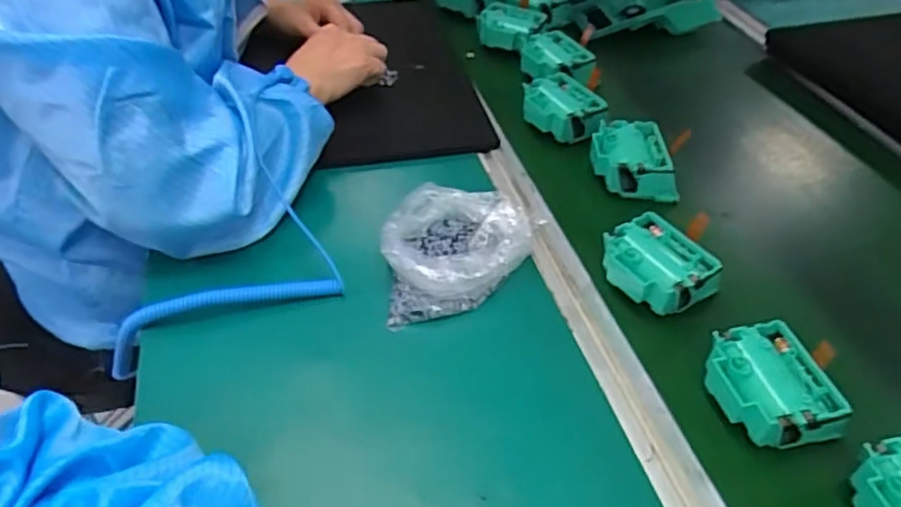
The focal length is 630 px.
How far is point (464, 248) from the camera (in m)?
0.475
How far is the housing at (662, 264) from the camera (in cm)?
49.5
